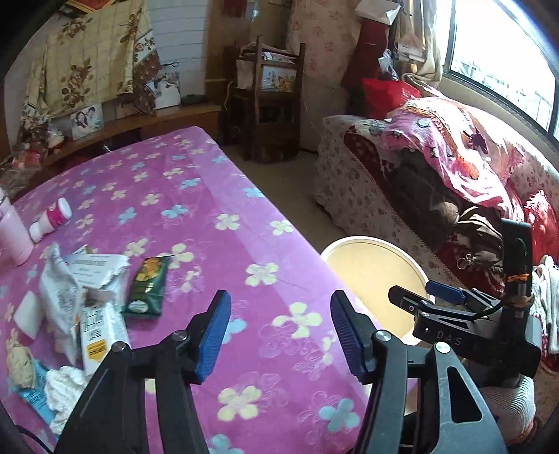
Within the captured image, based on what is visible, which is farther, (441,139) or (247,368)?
(441,139)

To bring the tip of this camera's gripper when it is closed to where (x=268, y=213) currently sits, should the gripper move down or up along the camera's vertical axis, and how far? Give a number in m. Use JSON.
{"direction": "up", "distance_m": 0.076}

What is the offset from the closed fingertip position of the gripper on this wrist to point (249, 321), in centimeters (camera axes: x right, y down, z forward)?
(-3.0, 5.0, 8.1)

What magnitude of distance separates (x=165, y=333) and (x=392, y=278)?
0.48 metres

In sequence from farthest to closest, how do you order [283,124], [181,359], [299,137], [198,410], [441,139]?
[299,137] → [283,124] → [441,139] → [198,410] → [181,359]

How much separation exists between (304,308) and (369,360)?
16.5 cm

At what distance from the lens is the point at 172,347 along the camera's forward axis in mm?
67

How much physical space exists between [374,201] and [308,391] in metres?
0.71

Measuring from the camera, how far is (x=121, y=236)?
0.27 meters

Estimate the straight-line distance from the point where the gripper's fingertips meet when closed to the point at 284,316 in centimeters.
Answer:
10.1

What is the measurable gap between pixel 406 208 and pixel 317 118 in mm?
1198

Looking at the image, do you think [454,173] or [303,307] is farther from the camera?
[454,173]

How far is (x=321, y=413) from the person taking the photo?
0.15m

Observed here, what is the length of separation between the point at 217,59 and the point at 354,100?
42.70 inches

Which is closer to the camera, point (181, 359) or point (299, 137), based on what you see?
point (181, 359)

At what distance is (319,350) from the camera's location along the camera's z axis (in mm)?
195

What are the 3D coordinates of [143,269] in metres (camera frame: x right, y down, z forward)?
(-0.162, 0.035, 0.217)

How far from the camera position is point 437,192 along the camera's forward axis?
1.698 feet

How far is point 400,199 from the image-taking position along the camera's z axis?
589mm

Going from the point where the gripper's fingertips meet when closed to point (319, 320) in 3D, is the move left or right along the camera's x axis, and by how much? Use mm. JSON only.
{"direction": "right", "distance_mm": 44}

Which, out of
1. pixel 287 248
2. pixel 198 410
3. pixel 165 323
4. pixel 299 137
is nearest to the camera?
pixel 198 410

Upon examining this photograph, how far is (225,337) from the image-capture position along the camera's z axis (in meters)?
0.19

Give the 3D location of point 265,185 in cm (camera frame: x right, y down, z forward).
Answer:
(-8.0, -32.1, 123.1)

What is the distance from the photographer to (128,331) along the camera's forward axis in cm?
17.6

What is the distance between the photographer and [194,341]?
0.07 metres

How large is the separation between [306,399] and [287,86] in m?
1.60

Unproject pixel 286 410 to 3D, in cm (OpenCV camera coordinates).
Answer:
(0.7, 15.3, 14.8)
